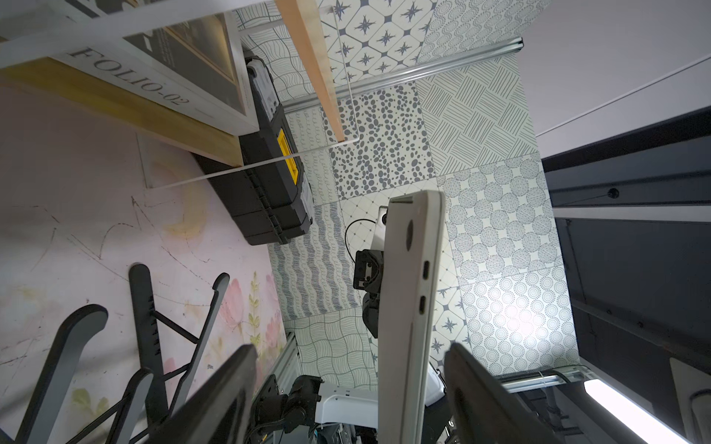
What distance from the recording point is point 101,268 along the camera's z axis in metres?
0.316

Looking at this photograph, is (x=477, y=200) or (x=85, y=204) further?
(x=477, y=200)

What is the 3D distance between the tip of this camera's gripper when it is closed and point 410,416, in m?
0.056

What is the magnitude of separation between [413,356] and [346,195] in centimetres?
74.6

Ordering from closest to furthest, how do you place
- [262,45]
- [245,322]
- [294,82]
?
[262,45] → [245,322] → [294,82]

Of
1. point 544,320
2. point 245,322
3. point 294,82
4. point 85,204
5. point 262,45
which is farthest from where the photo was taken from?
point 544,320

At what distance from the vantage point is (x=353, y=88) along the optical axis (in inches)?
32.55

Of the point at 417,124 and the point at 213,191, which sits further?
the point at 417,124

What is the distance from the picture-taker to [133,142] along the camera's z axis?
39.7 centimetres

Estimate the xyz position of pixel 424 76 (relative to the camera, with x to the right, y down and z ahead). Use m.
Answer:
(0.243, -0.433, 0.821)

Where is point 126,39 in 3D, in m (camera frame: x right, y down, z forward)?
(-0.154, -0.114, 0.171)

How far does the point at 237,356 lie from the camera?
85mm

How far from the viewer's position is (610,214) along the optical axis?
1665 mm

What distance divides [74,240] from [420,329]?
0.400m

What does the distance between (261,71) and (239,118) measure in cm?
25.7

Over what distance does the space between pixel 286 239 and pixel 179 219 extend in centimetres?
26.2

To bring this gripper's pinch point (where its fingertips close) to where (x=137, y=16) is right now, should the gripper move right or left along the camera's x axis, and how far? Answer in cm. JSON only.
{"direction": "left", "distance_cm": 10.2}

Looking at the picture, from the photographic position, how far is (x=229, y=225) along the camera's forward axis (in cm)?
61.6

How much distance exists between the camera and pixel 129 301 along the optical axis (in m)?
0.340

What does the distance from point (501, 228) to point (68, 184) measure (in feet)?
3.155

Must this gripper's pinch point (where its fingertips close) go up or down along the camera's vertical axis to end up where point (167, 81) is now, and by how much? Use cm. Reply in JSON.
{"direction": "up", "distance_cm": 15.9}

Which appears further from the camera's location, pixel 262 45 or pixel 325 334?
pixel 325 334

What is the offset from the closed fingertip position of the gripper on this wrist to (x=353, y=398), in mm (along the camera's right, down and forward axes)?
(6, 337, 470)

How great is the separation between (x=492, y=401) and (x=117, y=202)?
47.1 centimetres

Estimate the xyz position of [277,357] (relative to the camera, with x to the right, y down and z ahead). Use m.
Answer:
(-0.212, 0.381, 0.714)

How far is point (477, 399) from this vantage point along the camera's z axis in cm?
7.3

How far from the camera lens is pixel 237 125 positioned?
1.158ft
